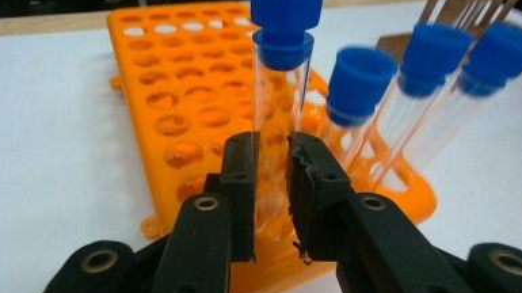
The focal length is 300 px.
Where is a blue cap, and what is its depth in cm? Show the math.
Position in the image: (438, 45)
Opposite edges: (407, 48), (453, 71)
Apparent span = √((453 − 407)² + (71 − 48)²) = 51 px
True span ≈ 1.5 cm
Depth = focal length × true span ÷ apparent span = 300 × 1.5 ÷ 51 = 8.8 cm
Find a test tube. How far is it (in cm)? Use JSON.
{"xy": [286, 6], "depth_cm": 5.5}
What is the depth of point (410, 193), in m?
0.136
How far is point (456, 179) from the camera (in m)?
0.212
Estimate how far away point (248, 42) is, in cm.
22.6
